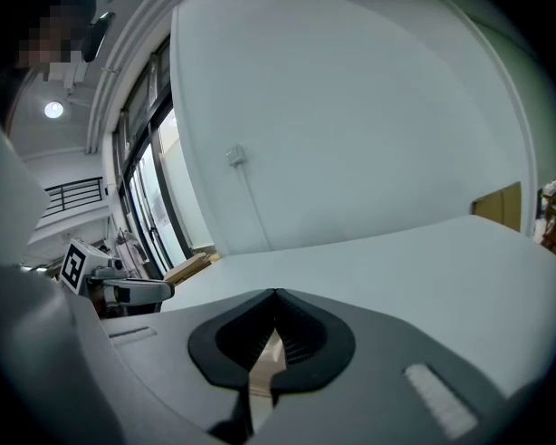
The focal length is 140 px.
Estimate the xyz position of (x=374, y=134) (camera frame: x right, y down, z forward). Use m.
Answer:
(0.380, -0.345, 0.419)

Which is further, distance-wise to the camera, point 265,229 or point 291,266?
point 265,229

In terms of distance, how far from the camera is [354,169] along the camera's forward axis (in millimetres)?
485

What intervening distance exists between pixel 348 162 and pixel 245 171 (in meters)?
0.47

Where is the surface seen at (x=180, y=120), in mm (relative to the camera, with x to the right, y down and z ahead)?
(-661, -704, 681)

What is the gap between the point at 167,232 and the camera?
1.60m

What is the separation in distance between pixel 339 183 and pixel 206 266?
0.82 m

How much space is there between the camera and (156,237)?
171.4cm

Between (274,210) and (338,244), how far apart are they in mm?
325

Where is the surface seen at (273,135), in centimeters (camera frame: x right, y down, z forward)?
(-2.1, -39.1, 55.4)

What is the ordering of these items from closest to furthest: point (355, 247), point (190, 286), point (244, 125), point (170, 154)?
point (355, 247), point (190, 286), point (244, 125), point (170, 154)

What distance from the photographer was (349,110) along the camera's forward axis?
1.380ft

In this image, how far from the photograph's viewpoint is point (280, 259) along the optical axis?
521mm

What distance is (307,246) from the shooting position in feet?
2.10

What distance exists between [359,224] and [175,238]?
2.01 meters

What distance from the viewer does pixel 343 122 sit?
446 millimetres

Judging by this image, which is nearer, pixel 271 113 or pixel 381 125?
pixel 381 125

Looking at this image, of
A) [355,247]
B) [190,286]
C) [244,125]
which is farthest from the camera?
[244,125]

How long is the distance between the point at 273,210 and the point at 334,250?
336 mm

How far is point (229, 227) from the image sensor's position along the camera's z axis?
0.77 meters

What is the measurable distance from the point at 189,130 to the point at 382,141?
1.05 meters

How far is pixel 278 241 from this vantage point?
27.00 inches

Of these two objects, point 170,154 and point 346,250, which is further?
point 170,154
